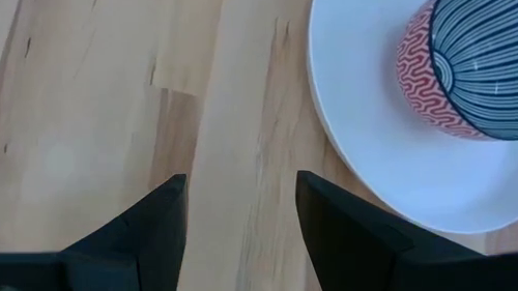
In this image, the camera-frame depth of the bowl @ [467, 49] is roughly 28 centimeters.
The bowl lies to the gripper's right.
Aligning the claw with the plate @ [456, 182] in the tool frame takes 20 centimeters right and 8 centimeters down.
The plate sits 28 centimeters from the camera.
